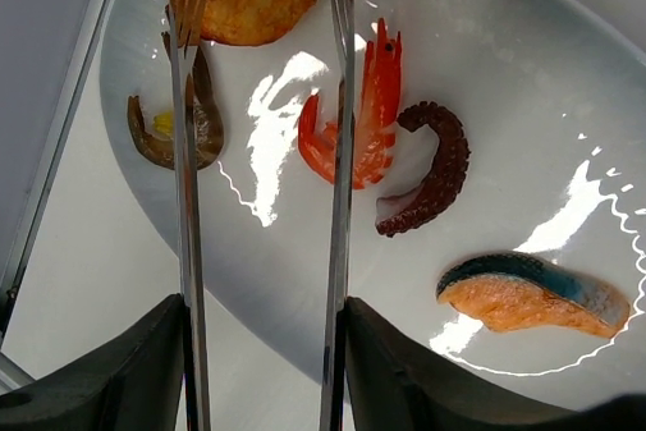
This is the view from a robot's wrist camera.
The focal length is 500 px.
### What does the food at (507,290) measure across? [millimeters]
31

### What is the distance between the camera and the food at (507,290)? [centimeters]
22.4

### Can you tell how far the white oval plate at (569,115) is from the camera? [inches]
7.7

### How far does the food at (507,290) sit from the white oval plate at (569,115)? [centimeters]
7.8

